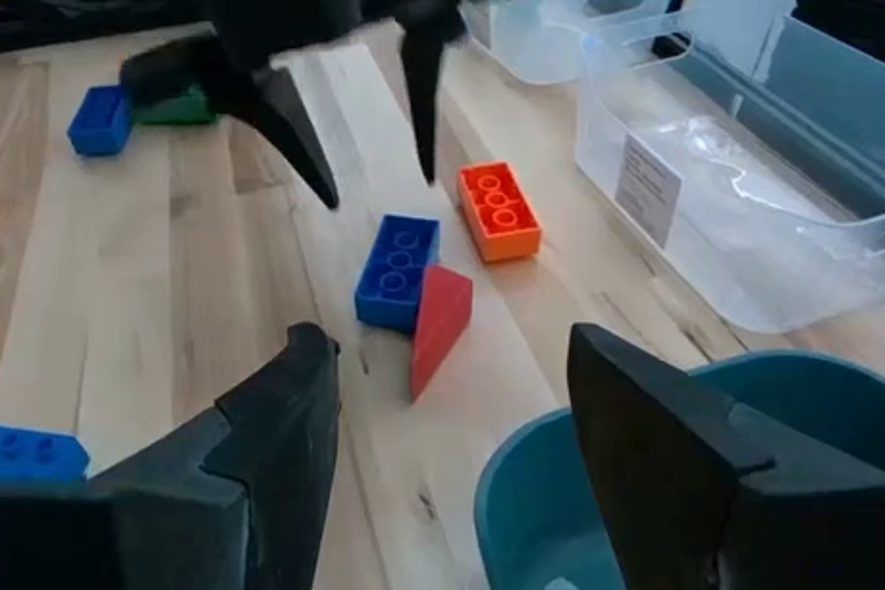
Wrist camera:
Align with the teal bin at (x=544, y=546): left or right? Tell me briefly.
Easy: right.
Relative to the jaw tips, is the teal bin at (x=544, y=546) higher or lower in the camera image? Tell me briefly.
The teal bin at (x=544, y=546) is lower in the camera image.
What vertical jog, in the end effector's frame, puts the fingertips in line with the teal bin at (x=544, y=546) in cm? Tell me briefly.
You need 12.6 cm down.
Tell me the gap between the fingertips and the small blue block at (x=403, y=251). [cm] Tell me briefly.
Looks like 23.0 cm.
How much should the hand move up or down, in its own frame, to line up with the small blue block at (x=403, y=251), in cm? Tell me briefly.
Move the gripper 6.3 cm down.
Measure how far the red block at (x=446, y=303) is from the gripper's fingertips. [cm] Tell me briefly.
19.0 cm, roughly.
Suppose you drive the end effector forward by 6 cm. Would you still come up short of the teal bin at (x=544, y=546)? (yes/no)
yes
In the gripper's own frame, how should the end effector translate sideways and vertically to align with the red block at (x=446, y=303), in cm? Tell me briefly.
You'd move 1.5 cm right and 7.2 cm down.
